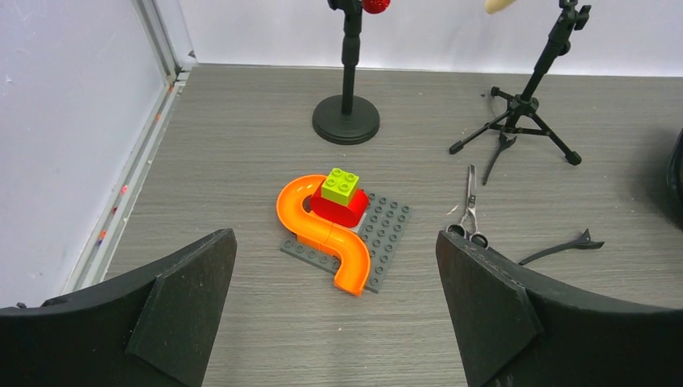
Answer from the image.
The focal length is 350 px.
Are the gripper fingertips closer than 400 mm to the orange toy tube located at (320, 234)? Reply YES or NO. YES
